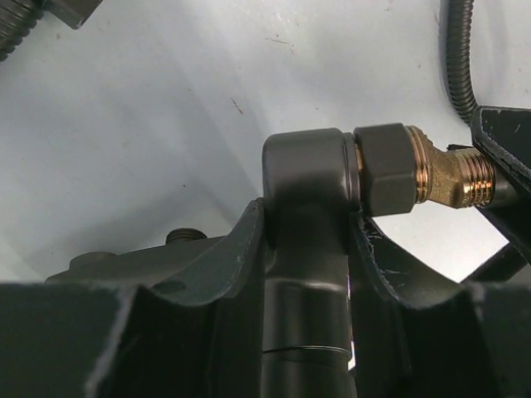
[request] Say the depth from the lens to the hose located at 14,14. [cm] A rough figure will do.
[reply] 14 cm.
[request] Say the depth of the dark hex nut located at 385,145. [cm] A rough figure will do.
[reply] 12 cm.
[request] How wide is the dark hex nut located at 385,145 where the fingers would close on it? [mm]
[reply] 16 mm.
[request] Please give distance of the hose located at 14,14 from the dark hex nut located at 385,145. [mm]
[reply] 139 mm.
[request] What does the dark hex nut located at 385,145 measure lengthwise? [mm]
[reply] 28 mm.
